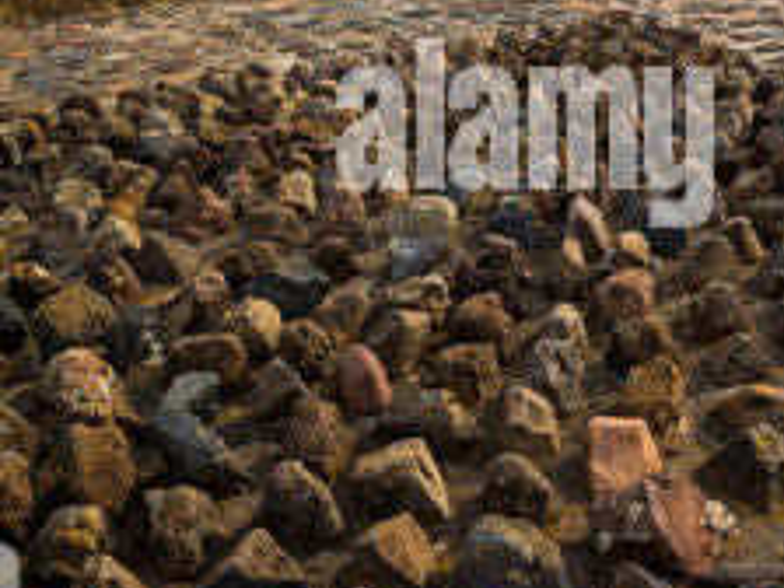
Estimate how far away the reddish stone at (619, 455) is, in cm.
257.0
